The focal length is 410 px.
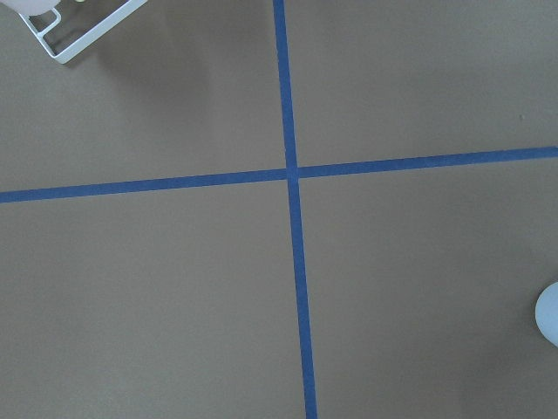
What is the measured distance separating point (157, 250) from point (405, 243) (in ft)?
0.730

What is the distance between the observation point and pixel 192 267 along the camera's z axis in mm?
366

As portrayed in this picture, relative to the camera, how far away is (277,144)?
36.6 cm

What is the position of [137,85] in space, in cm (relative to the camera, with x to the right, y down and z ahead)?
(-13.1, -11.6, 37.3)

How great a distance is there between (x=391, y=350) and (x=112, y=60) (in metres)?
0.364

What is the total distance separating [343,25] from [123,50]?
0.665 ft

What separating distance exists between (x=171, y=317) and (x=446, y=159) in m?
0.283

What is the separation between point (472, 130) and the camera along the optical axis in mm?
359

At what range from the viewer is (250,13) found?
37.0cm

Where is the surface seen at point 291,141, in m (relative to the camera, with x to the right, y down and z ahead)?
(0.011, -0.063, 0.365)

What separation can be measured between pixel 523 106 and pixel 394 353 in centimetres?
24.6

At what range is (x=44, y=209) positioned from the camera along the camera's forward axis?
14.68 inches

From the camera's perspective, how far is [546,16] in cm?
35.9

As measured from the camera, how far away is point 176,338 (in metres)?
0.365

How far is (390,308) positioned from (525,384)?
133 millimetres

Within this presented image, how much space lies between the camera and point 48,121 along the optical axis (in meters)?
0.375

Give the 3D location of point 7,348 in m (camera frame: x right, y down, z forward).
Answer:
(-0.250, 0.126, 0.371)

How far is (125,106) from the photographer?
0.373 meters
